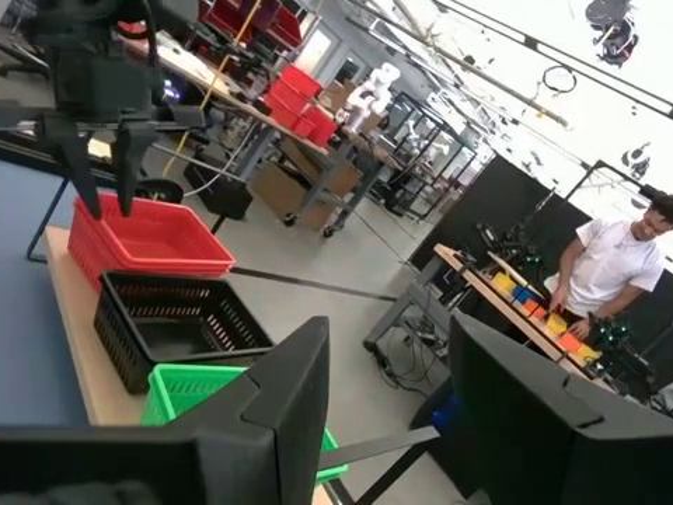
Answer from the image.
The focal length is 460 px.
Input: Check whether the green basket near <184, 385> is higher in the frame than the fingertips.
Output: Nope.
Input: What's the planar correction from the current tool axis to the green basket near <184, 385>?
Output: You'd move 132 millimetres to the left and 157 millimetres down.
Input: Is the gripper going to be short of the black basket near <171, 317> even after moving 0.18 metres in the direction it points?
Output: yep
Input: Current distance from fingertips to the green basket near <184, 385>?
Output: 280 millimetres away.
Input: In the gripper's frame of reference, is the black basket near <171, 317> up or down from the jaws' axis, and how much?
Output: The up/down move of the end effector in its own frame that lines it up with the black basket near <171, 317> is 175 millimetres down.
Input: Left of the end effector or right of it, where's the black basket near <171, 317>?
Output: Left for the black basket near <171, 317>.
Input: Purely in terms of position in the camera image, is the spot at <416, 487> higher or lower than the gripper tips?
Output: In the camera image, the spot at <416, 487> appears lower than the gripper tips.
